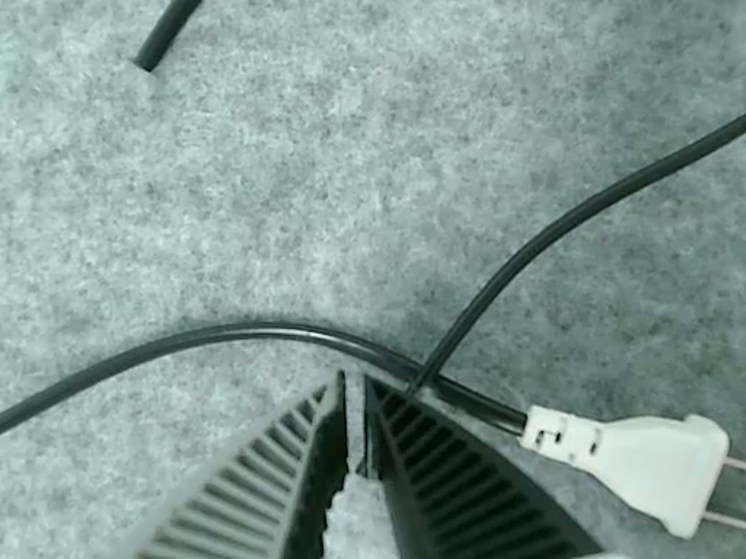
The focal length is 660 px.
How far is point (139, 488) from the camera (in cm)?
13.3
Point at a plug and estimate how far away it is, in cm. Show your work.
Position in the image: (662, 465)
Endpoints: (625, 503), (674, 419)
Size in the image = sqrt((674 - 625)^2 + (503 - 419)^2) = 97 px
True size: about 1.7 cm
Distance from the camera = focal length * true size / size in the image = 660 * 1.7 / 97 = 11.6 cm
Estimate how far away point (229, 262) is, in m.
0.131
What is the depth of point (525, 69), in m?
0.128
